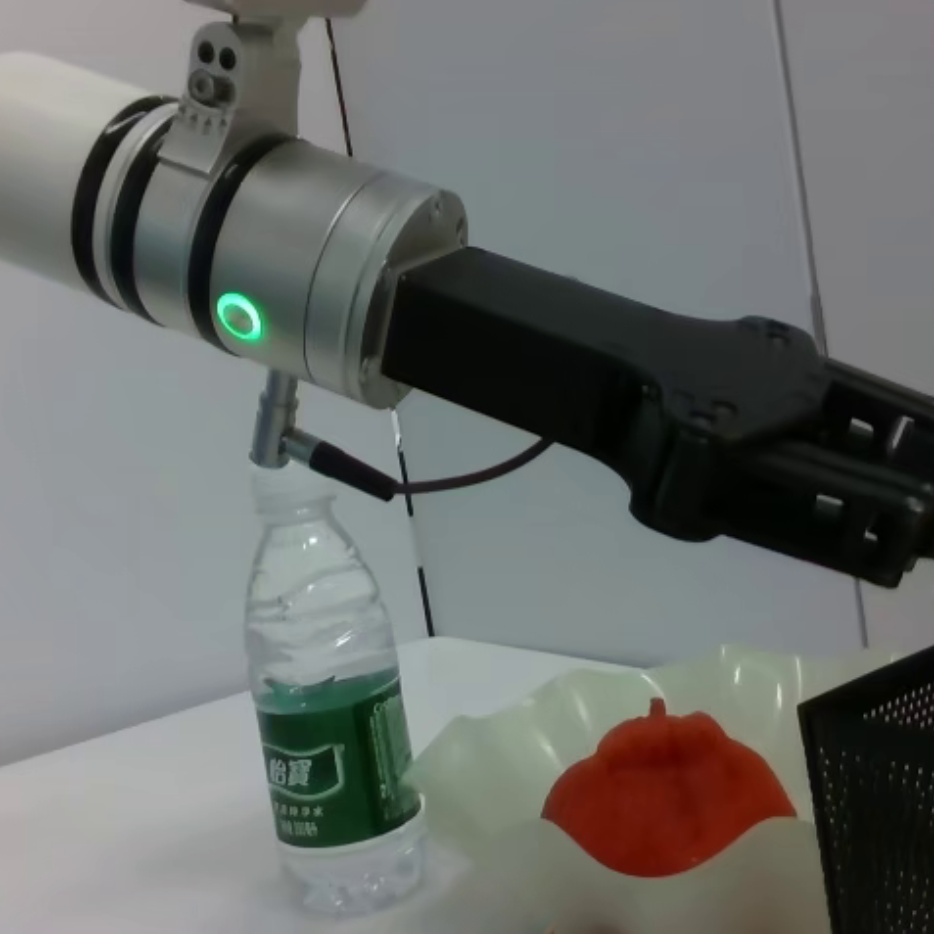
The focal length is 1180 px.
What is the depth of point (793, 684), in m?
0.512
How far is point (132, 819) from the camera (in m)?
0.628
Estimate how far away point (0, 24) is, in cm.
79.1
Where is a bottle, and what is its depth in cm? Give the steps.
Pixel: (322, 658)
Edge pixels: (255, 699), (398, 676)
Apparent size = √((398 - 255)² + (699 - 676)²) = 145 px
Actual size ≈ 5.7 cm
Depth = focal length × actual size / apparent size = 1180 × 5.7 / 145 = 46.4 cm
